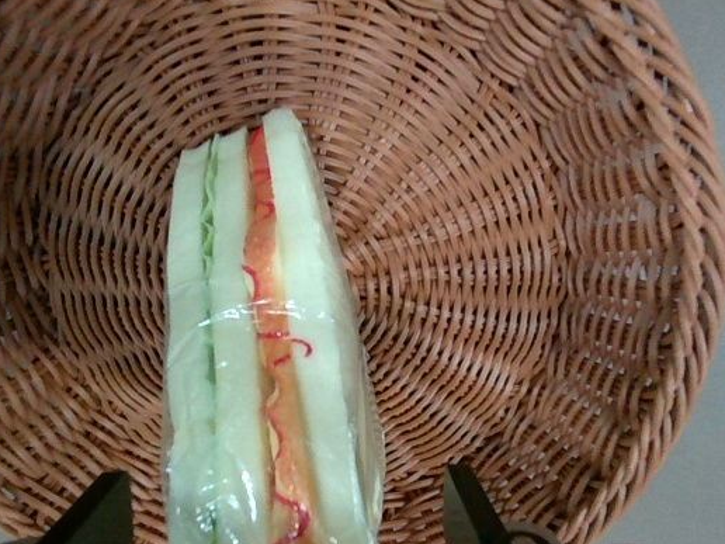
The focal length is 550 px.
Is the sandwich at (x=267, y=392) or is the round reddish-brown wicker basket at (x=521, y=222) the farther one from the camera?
The round reddish-brown wicker basket.
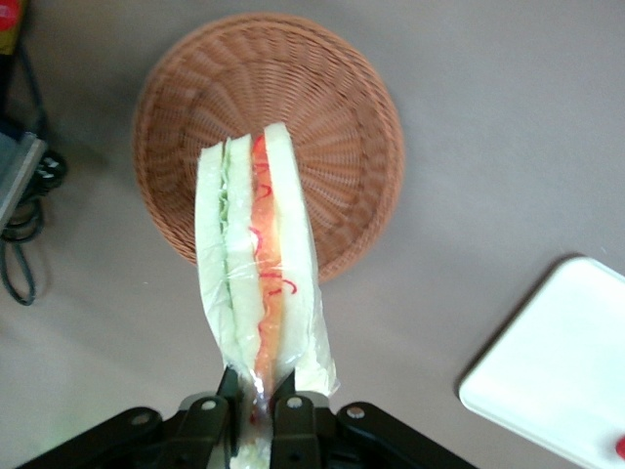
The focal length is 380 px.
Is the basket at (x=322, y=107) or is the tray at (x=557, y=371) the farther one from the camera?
The tray.
